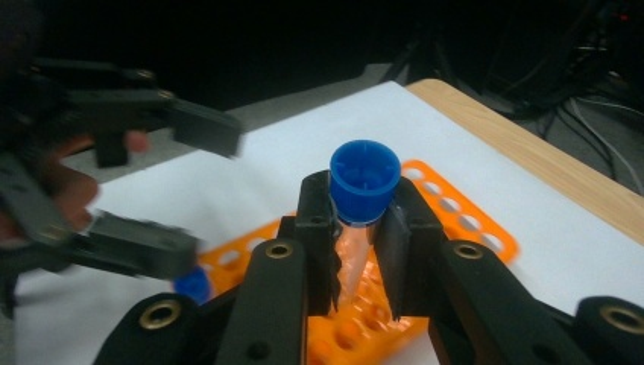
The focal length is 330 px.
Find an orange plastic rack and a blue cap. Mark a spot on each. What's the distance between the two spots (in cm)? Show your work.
Orange plastic rack: pixel (356, 336), depth ≈ 21.1 cm
Blue cap: pixel (365, 163), depth ≈ 8.3 cm
Difference across the image ≈ 10.4 cm
Depth difference = 21.1 - 8.3 = 12.8 cm
Total distance = sqrt(difference across the image^2 + depth difference^2) = sqrt(10.4^2 + 12.8^2) = 16.5 cm
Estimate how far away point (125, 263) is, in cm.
12.2
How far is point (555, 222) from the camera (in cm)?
32.8
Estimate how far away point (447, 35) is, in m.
1.376
